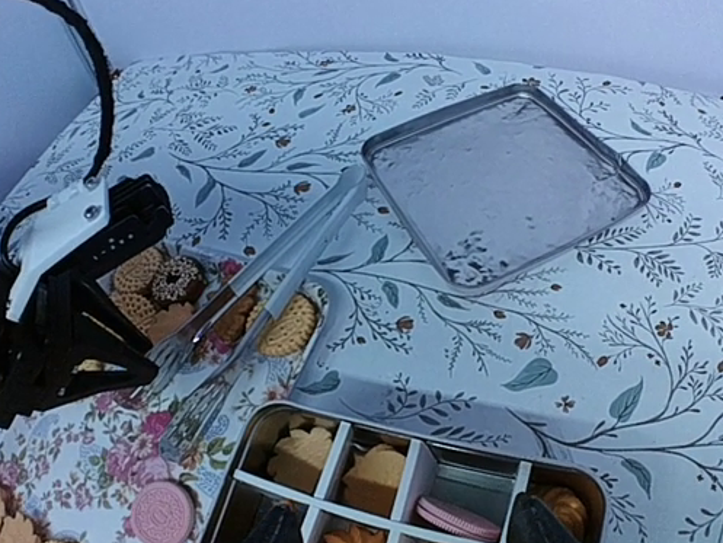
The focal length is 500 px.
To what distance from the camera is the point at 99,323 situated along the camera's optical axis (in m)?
0.263

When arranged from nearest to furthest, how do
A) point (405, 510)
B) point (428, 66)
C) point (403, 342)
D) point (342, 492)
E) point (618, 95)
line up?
point (405, 510) < point (342, 492) < point (403, 342) < point (618, 95) < point (428, 66)

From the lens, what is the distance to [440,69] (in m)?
0.497

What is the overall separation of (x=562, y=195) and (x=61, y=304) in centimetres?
34.3

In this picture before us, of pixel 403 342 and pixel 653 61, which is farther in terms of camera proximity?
pixel 653 61

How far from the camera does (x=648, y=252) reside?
31.5 centimetres

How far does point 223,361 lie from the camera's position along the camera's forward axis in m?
0.328

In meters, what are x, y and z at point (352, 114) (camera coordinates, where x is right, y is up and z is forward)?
(-0.010, 0.154, 0.472)

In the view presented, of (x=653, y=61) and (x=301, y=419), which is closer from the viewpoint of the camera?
(x=301, y=419)

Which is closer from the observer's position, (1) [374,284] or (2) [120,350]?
(2) [120,350]

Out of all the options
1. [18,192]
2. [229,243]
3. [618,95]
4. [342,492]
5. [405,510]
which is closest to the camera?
[405,510]

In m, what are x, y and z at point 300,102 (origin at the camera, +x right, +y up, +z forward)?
(-0.066, 0.178, 0.503)

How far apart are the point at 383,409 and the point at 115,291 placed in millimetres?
249

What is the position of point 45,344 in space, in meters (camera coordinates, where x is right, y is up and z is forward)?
(-0.153, -0.035, 0.206)

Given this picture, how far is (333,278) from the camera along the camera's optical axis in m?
0.357

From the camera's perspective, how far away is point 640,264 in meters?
0.311

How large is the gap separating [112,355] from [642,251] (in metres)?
0.351

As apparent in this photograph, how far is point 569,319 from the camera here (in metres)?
0.299

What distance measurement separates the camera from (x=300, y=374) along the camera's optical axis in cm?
30.9

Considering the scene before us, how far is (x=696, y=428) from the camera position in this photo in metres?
0.237

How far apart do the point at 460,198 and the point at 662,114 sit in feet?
0.768

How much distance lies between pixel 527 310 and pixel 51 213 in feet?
0.927

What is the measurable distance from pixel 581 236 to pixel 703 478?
0.186 meters
